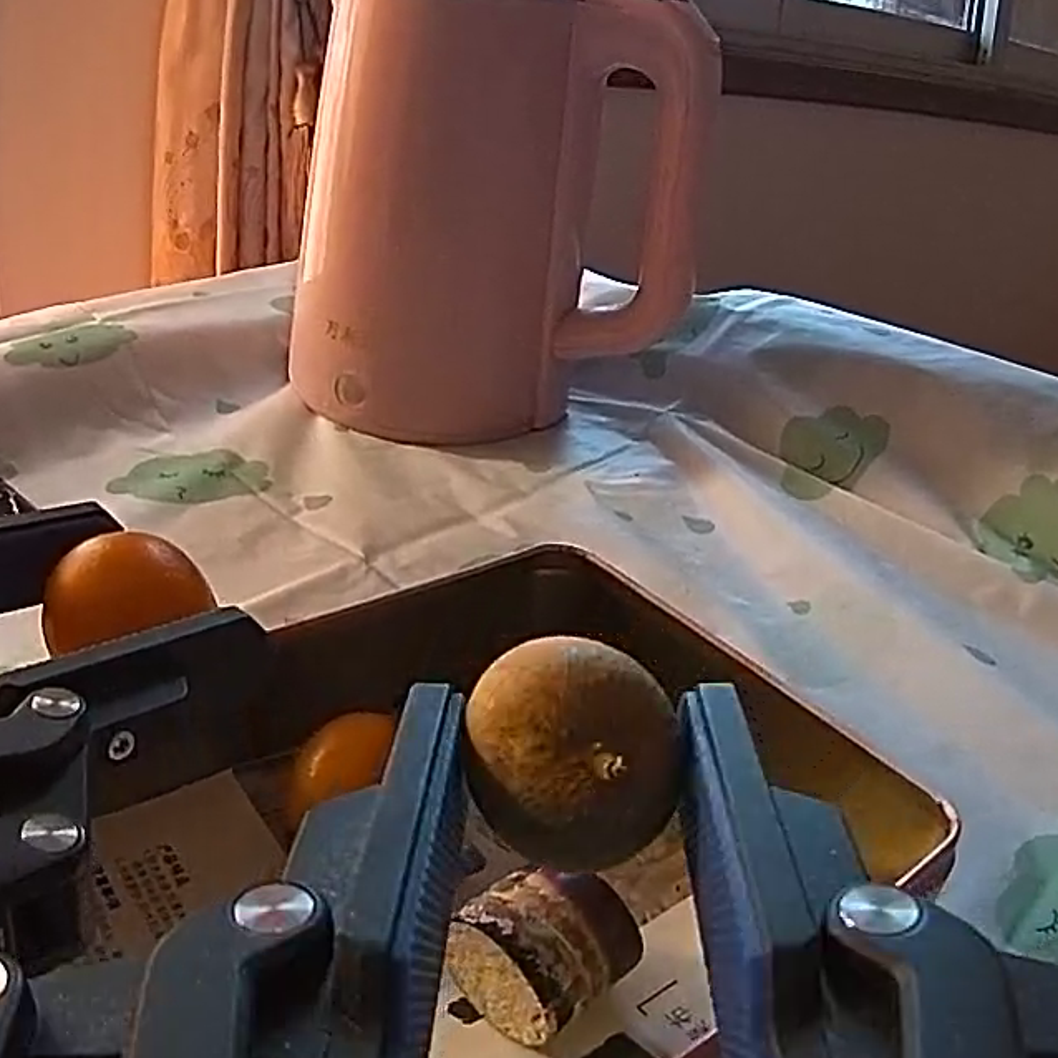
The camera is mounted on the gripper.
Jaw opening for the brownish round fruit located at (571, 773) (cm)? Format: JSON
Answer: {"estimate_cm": 2.4}
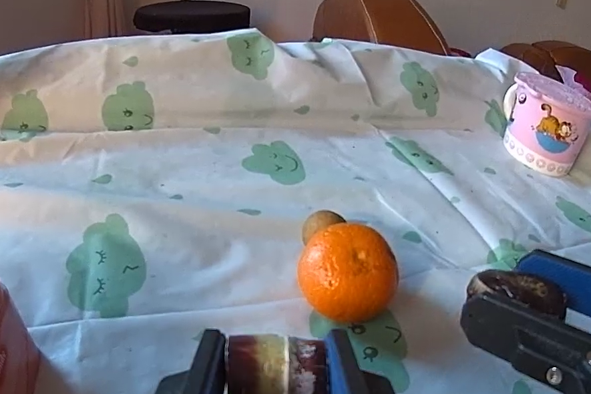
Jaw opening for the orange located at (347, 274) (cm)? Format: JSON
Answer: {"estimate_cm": 4.6}
